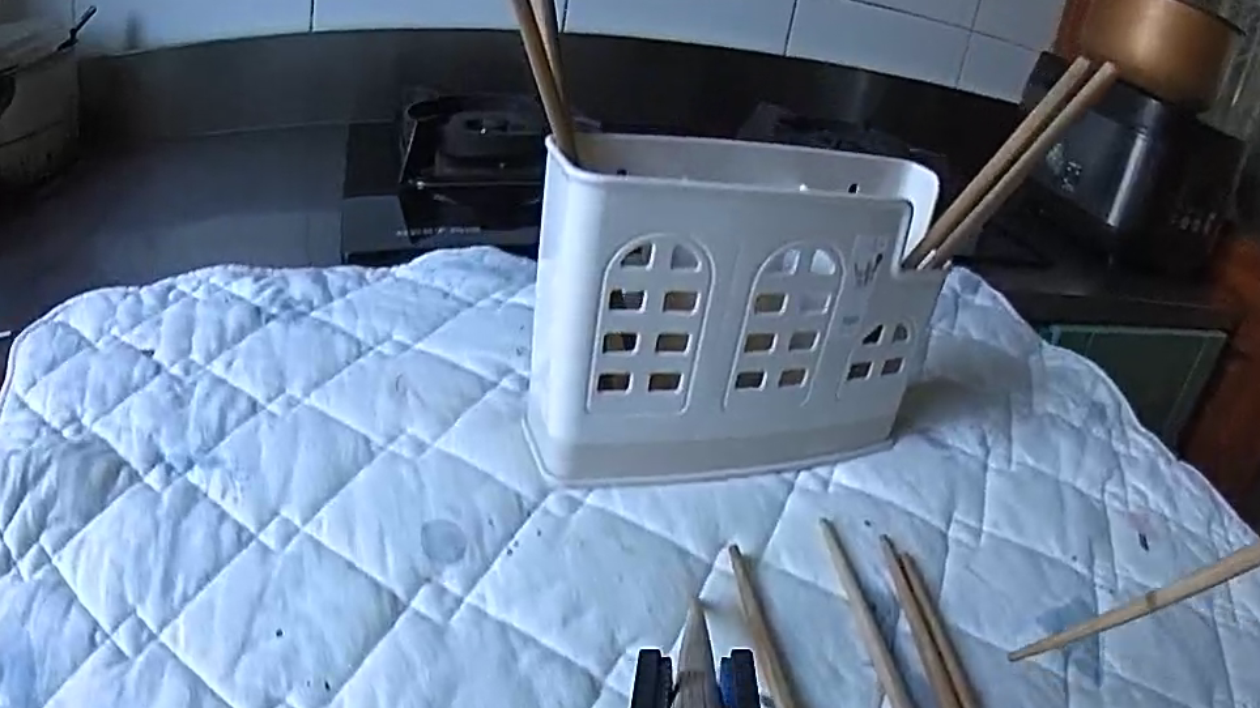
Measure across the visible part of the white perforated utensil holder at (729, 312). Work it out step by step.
Physical span ~ 15.6 cm
Opposite edges: (725, 473), (749, 142)
Span in pixels = sqrt((749 - 725)**2 + (473 - 142)**2) = 332 px
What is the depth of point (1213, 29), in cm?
75.9
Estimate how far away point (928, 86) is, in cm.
114.8
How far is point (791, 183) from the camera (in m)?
0.371
